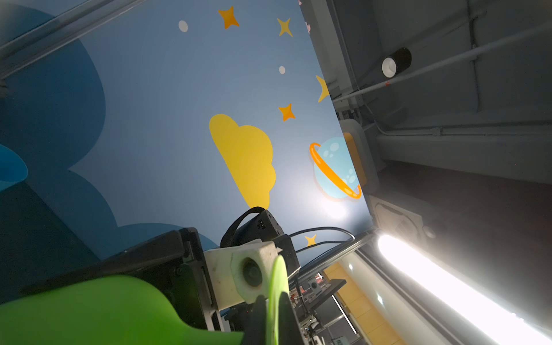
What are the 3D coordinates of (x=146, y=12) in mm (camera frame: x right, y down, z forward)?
(-343, -459, 534)

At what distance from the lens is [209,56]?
589mm

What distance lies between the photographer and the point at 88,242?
2.116 feet

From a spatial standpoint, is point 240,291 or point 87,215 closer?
point 240,291

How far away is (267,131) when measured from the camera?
0.683m

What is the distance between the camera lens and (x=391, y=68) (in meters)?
1.627

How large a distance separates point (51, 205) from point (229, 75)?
0.667 m

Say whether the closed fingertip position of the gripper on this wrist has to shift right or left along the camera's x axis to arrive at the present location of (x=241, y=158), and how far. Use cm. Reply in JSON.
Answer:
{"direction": "left", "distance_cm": 11.0}

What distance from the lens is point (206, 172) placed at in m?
0.681

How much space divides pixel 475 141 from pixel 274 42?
6.925ft

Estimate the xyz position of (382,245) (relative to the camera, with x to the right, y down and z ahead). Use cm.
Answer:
(44.0, 19.9, 76.9)

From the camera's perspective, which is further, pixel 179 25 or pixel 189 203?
pixel 189 203

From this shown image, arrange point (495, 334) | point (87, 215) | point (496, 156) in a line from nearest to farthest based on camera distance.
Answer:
1. point (495, 334)
2. point (87, 215)
3. point (496, 156)

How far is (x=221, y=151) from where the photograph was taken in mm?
671

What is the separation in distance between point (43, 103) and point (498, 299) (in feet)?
4.289

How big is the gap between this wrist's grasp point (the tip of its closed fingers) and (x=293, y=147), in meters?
0.659

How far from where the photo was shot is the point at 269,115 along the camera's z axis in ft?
2.193

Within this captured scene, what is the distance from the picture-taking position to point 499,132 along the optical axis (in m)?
1.713

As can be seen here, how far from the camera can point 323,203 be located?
31.57 inches

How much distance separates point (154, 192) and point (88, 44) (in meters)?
0.413

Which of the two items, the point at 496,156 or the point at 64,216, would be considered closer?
the point at 64,216

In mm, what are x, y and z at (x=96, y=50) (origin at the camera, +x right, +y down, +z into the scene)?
(-482, -366, 537)

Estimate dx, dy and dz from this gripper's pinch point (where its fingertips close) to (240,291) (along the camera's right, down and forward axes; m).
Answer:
(-0.026, 0.027, 0.069)

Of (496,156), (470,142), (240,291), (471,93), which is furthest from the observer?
(471,93)

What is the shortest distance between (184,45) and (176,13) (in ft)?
0.236

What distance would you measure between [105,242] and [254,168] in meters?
0.570

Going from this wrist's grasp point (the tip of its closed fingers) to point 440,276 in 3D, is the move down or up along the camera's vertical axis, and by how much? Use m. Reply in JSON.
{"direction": "down", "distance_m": 0.186}
